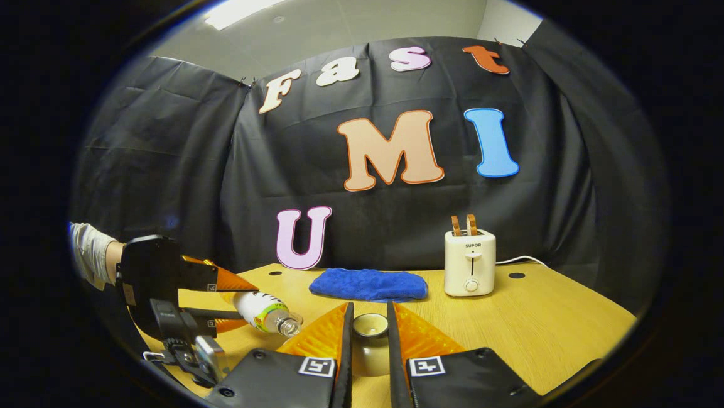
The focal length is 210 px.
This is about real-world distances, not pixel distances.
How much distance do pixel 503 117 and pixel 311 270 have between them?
3.430 ft

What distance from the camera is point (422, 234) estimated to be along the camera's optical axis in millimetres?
690

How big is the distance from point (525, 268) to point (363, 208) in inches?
25.75

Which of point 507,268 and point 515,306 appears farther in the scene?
point 507,268

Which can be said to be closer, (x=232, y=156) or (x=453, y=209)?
(x=453, y=209)

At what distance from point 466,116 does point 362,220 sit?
0.618 metres

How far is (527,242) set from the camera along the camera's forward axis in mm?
520

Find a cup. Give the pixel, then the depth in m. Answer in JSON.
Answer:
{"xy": [370, 342], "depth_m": 0.095}

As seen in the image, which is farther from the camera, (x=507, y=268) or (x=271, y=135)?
(x=271, y=135)

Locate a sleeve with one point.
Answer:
[91,252]

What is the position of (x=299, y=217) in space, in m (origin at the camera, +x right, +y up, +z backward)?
(-0.279, -0.067, -0.859)

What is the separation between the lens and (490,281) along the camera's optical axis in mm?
358

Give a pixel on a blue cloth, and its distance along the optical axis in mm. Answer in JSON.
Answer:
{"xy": [368, 285], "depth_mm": 497}

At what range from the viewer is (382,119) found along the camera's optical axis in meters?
0.756

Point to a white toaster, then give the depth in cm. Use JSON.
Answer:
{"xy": [470, 263], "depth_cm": 37.9}

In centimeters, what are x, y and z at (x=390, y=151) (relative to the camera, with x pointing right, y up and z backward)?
(10.6, 22.5, -72.5)

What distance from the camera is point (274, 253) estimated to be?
0.892 meters

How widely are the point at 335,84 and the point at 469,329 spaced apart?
3.952 feet

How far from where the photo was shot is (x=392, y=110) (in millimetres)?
746

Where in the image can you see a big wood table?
(534,324)

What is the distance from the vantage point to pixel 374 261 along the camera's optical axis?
757 millimetres

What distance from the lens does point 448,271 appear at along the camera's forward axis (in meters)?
0.424

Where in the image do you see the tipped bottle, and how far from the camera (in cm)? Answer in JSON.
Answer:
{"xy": [264, 313], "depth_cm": 18.7}
